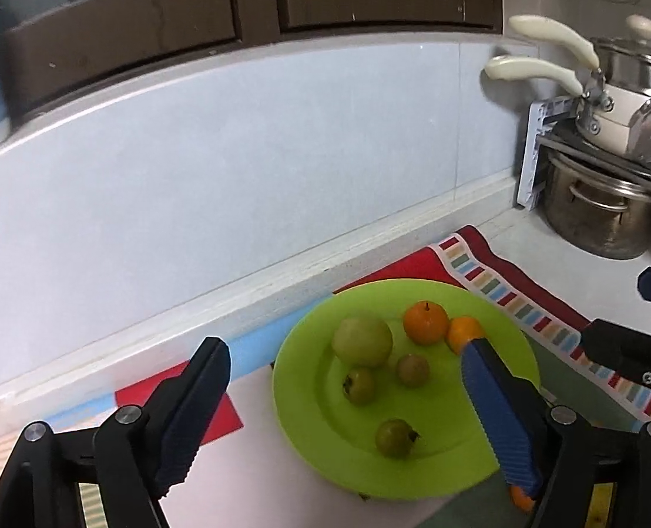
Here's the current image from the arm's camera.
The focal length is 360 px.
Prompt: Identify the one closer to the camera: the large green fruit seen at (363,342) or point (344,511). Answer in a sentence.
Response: Comparing how far the large green fruit seen at (363,342) and point (344,511) are from the camera, the nearer is point (344,511).

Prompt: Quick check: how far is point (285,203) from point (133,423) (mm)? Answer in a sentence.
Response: The distance separating point (285,203) and point (133,423) is roughly 261 mm.

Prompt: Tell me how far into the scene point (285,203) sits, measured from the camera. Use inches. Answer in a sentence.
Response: The camera is separated from point (285,203) by 12.5 in.

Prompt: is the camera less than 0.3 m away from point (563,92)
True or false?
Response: False.

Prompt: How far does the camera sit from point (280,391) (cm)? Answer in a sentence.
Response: From the viewpoint of this photo, point (280,391) is 27.7 cm away.

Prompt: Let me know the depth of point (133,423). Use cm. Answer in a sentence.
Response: Point (133,423) has a depth from the camera of 7.3 cm.

